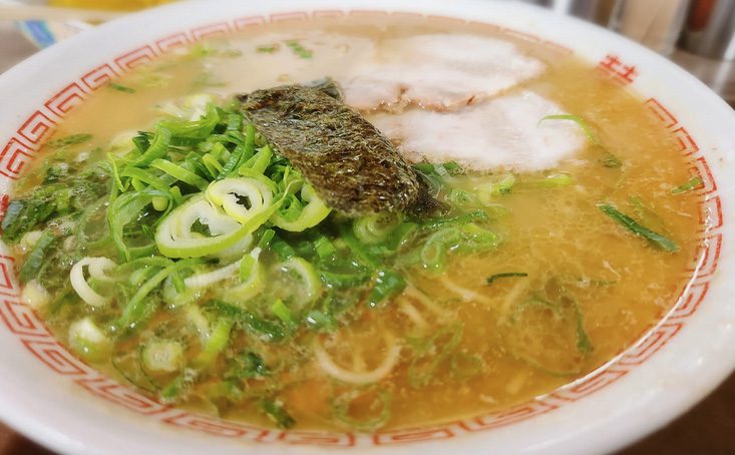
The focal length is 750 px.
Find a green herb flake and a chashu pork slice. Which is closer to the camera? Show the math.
Green herb flake: at (639, 229), depth ≈ 19.5 cm
Chashu pork slice: at (487, 134), depth ≈ 23.6 cm
Compare the depths: 19.5 < 23.6
Closer: green herb flake
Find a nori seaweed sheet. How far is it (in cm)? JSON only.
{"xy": [336, 149], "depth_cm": 19.5}
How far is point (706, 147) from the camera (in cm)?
21.5
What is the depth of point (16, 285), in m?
0.179
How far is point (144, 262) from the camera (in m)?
0.180
